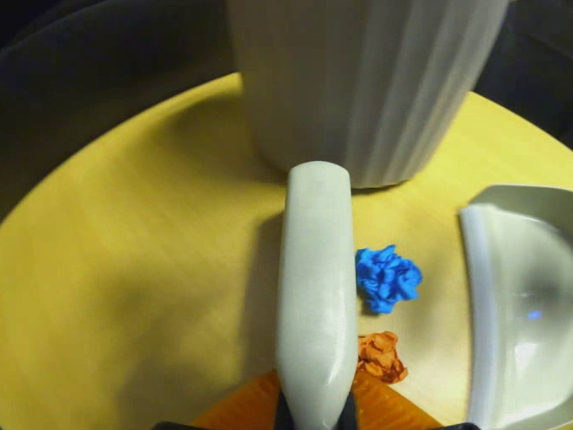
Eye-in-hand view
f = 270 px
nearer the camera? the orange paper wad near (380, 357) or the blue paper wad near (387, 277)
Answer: the orange paper wad
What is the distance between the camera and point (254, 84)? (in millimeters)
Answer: about 175 mm
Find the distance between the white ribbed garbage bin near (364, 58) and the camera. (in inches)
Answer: about 5 in
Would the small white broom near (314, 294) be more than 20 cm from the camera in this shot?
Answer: no
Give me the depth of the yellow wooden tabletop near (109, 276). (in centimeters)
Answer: about 17 cm
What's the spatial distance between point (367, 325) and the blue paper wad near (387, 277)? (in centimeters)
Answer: about 3 cm
